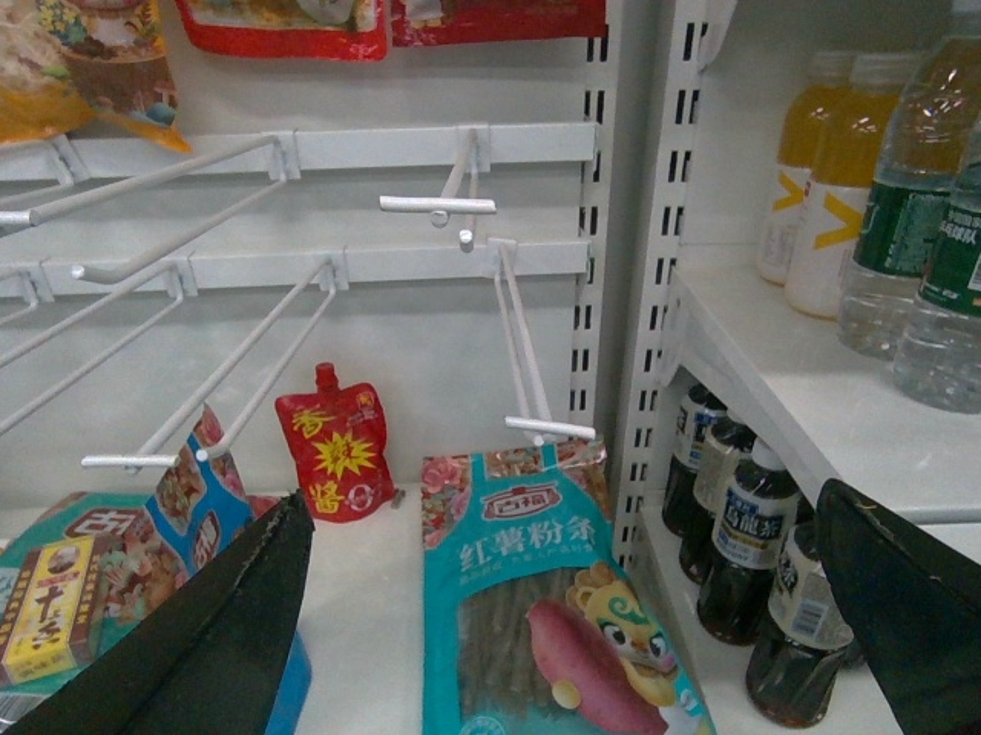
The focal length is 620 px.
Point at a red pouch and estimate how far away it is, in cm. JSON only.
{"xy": [334, 432], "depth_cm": 59.8}
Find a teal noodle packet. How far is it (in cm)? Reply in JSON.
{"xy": [543, 643], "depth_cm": 45.0}
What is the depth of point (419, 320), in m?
0.599
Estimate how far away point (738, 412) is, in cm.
44.3
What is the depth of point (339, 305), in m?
0.581
